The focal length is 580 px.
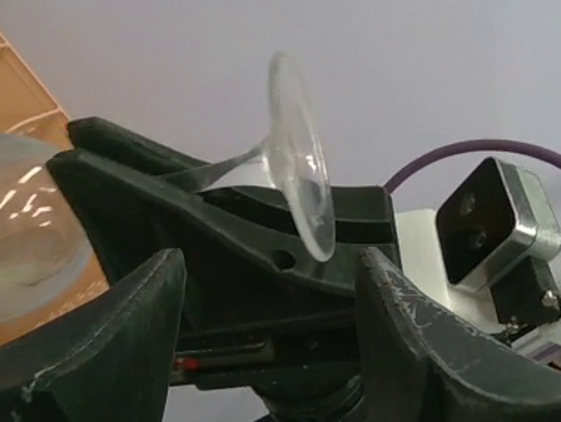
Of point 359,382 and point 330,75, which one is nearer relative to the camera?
point 359,382

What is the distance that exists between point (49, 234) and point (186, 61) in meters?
0.487

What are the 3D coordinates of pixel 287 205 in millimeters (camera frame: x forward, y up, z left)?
(211, 2, -3)

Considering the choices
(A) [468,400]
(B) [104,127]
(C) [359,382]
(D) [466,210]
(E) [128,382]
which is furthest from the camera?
(C) [359,382]

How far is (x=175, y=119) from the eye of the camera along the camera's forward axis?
0.688 metres

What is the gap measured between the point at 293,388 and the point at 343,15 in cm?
50.1

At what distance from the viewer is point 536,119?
70.1 cm

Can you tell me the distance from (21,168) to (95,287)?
43.0 centimetres

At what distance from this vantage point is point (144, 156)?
0.196 metres

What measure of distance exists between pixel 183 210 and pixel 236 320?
0.048 metres

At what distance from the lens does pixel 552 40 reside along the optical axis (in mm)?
660

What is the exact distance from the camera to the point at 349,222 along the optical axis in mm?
219

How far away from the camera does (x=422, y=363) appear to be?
7.8cm

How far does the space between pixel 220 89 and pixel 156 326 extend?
584 mm

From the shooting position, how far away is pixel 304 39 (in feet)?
2.142

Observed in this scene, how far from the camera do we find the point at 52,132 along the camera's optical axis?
58.1cm

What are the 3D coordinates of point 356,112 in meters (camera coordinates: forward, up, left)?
(0.691, 0.120, -0.093)

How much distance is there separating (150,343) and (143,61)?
597mm

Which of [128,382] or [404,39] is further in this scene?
[404,39]

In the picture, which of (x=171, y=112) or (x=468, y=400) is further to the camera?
(x=171, y=112)

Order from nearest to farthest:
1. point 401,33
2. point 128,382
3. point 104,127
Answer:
1. point 128,382
2. point 104,127
3. point 401,33

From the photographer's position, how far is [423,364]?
77 millimetres

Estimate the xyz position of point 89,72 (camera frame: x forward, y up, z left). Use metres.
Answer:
(0.661, 0.160, 0.220)
